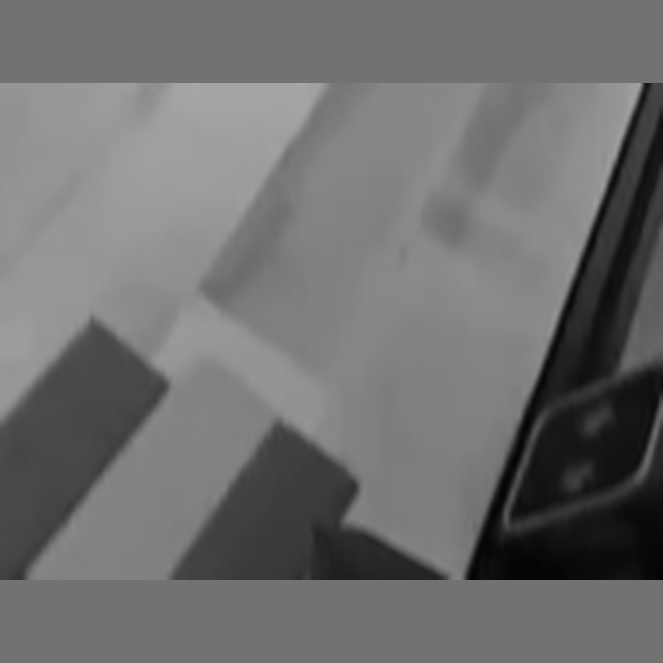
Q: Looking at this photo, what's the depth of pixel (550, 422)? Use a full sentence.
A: From where the picture was taken, pixel (550, 422) is about 0.310 m away.
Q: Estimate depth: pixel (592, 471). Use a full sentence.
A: Pixel (592, 471) is at a depth of 0.282 m.
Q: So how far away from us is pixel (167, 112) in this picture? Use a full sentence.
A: Looking through the camera, pixel (167, 112) is about 0.320 m away.
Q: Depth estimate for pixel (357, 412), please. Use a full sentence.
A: Looking through the camera, pixel (357, 412) is about 0.305 m away.
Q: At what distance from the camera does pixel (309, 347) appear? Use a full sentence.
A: Along the camera's viewing axis, pixel (309, 347) is 0.307 m out.
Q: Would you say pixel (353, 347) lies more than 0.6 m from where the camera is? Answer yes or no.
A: No
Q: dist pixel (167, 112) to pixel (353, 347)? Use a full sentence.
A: Measured in 3D, the distance from pixel (167, 112) to pixel (353, 347) is 0.084 m.
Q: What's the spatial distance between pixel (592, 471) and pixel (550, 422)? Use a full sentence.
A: Between pixel (592, 471) and pixel (550, 422), the distance is 0.030 m.
